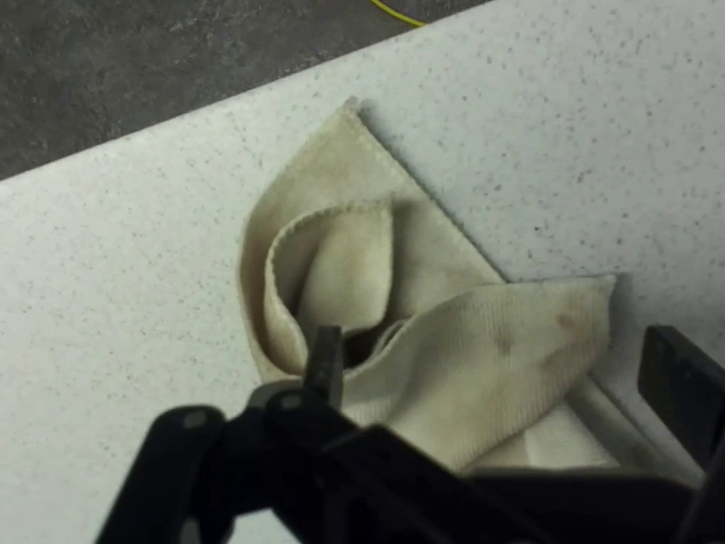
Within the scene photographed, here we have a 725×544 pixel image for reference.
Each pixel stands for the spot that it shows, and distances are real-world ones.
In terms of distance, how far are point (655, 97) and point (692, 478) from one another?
15.7 cm

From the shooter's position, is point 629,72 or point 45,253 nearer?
point 629,72

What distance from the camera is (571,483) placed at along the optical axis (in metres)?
0.092

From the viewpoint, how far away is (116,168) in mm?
282

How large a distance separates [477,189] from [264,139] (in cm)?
9.8

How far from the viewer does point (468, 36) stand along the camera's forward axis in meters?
0.212

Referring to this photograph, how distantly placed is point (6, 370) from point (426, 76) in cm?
30.8

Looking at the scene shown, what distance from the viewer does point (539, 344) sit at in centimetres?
22.1

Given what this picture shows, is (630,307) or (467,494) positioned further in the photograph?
(630,307)

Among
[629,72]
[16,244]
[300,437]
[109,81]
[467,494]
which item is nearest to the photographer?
[467,494]

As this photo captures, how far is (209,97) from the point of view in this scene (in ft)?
4.125

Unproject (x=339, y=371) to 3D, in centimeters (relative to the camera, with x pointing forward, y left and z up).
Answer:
(14.2, 0.6, -2.6)

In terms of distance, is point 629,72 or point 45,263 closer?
point 629,72

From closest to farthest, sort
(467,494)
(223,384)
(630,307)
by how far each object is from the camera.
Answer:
(467,494) → (630,307) → (223,384)

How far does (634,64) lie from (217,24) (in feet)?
3.867

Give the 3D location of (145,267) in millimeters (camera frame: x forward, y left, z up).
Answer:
(292, 113, 3)

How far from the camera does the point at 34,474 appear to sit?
36.5 cm

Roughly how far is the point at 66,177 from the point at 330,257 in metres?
0.156

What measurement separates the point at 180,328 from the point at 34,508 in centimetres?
19.2

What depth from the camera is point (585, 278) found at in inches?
8.66

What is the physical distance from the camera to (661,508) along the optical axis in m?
0.086

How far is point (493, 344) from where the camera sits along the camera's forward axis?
0.227 m

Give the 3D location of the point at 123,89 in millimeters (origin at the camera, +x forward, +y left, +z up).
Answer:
(1327, 561, 430)
